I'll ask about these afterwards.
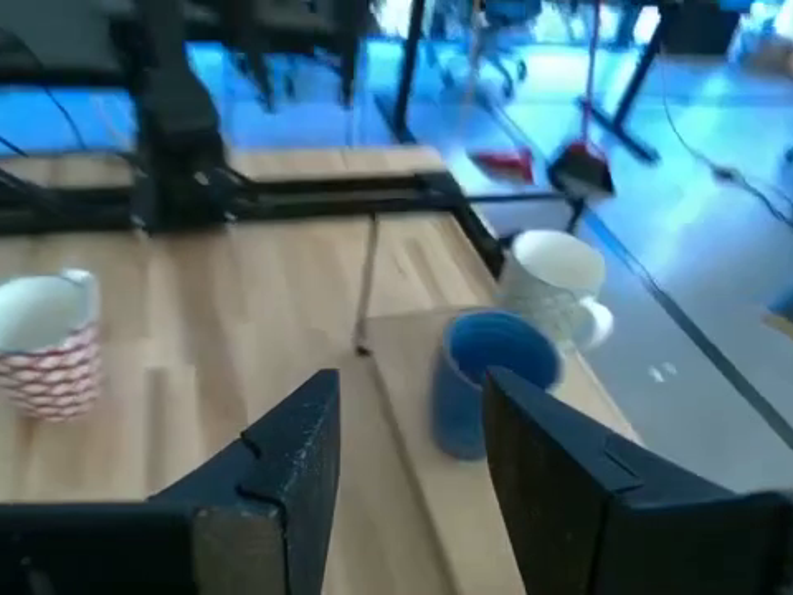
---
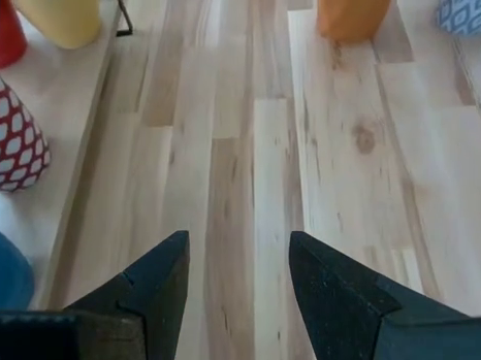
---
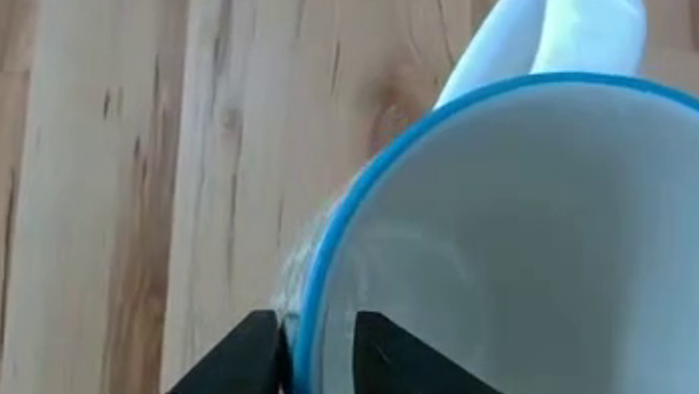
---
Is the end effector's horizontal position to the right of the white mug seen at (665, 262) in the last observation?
No.
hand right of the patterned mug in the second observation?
No.
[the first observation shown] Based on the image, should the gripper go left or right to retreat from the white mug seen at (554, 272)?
left
